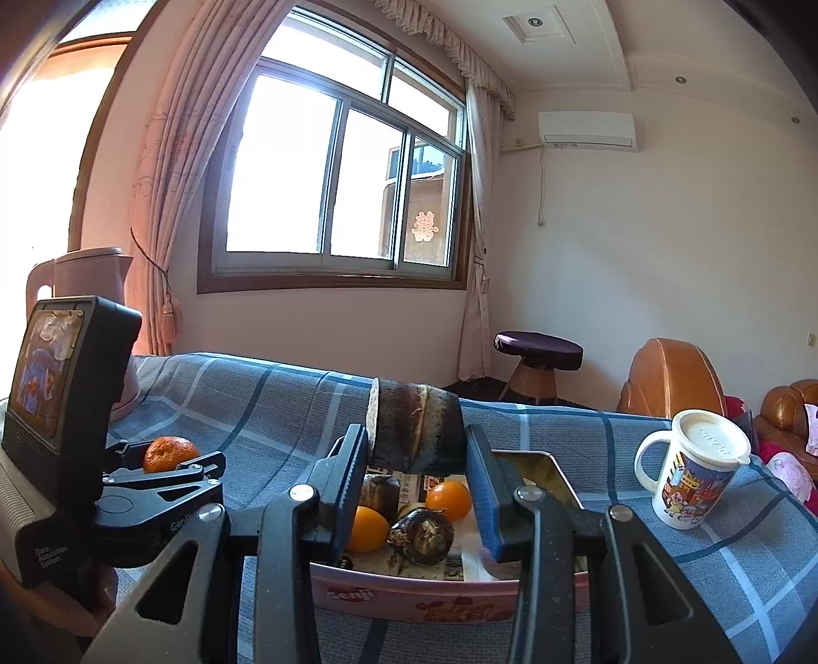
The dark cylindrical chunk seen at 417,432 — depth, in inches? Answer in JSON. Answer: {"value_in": 4.4}
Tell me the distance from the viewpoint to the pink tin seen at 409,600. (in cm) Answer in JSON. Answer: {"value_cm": 13.0}
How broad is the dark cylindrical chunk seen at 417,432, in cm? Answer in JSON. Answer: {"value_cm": 3.3}
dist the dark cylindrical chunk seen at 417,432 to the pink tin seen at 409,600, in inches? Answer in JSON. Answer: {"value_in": 4.2}
